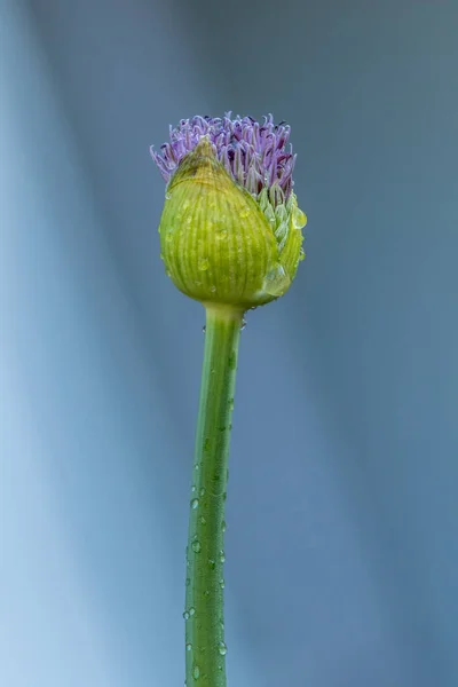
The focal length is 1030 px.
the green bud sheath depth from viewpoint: 25.4 cm
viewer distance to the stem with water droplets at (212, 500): 26.8 cm
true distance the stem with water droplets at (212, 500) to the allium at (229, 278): 5.9 cm
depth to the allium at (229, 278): 25.7 cm
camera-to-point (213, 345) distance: 27.2 cm
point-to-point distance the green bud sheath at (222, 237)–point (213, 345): 3.2 cm
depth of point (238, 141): 26.5 cm
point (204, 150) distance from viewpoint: 26.1 cm
